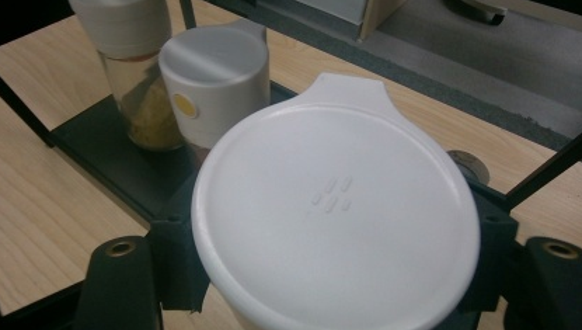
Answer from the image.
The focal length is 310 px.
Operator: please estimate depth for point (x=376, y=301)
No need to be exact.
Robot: Maybe 6 cm.
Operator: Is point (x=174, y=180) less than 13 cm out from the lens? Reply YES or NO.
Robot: NO
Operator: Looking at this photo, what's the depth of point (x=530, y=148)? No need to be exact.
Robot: About 35 cm.
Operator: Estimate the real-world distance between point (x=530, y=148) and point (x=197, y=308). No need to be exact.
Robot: Straight line: 41 cm.
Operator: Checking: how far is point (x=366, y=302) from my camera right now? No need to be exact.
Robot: Around 6 cm.
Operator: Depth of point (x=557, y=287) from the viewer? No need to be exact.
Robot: It's 6 cm away.
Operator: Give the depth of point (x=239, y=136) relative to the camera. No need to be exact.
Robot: Somewhere near 9 cm.
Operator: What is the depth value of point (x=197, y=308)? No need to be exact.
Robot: Its depth is about 8 cm.
